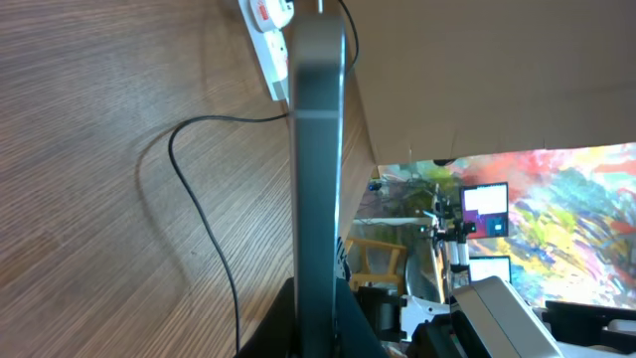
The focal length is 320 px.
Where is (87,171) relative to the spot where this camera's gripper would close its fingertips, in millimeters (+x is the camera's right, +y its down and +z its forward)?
(-184, -41, 161)

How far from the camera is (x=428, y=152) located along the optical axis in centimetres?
90.9

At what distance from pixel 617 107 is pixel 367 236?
164.5 centimetres

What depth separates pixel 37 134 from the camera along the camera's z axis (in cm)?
22.8

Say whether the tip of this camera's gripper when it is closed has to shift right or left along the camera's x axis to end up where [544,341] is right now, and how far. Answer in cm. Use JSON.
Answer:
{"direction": "right", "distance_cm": 8.6}

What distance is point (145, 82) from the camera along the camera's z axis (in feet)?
1.004

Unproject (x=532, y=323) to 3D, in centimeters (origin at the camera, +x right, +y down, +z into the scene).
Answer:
(8.3, 5.6, 12.5)

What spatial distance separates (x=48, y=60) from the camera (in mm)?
236

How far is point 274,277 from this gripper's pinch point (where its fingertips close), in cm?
40.9

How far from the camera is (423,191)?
93.58 inches

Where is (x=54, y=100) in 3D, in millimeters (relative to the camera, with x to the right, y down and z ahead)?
(-197, -59, 238)

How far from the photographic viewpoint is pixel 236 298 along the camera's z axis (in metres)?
0.401

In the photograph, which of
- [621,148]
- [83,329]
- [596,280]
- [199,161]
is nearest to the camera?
[83,329]

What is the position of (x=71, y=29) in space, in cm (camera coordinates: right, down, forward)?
(-19.5, -11.9, 25.1)

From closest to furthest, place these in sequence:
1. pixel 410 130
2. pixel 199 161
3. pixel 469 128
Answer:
pixel 199 161 → pixel 469 128 → pixel 410 130

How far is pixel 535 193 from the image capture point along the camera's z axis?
2.357 meters

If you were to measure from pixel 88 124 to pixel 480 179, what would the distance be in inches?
101.00

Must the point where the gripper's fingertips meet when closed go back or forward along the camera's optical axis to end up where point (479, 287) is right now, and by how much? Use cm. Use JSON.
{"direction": "forward", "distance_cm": 4.5}

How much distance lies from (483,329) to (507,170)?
2.568m

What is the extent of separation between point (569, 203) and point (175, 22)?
2831mm

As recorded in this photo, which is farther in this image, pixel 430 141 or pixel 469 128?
pixel 430 141

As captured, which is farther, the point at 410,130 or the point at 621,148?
the point at 621,148

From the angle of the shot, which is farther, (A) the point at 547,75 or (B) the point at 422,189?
(B) the point at 422,189

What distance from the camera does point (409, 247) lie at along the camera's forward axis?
6.524 feet

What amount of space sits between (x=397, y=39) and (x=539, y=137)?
425 mm

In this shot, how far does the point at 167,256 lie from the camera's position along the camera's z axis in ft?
1.044

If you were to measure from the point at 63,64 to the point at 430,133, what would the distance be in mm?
806
